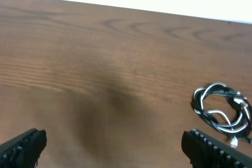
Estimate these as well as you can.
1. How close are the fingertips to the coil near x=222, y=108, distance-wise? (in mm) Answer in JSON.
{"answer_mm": 363}
